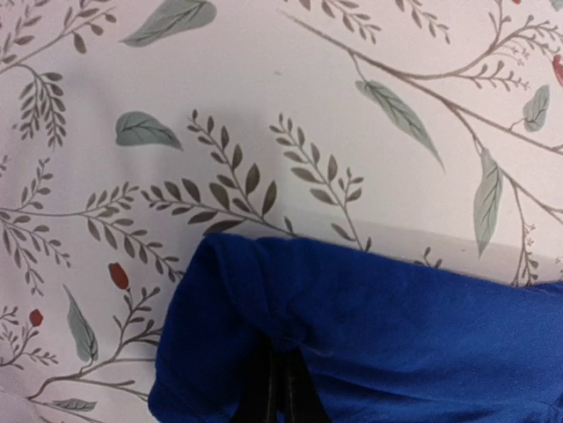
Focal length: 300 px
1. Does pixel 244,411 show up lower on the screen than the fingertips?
Yes.
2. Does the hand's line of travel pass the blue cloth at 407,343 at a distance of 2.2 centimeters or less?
no
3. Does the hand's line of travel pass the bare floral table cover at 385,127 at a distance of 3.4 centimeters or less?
no
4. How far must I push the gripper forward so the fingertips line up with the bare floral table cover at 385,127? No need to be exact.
3 centimeters more.
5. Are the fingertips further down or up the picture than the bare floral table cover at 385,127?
The fingertips are further down in the picture.
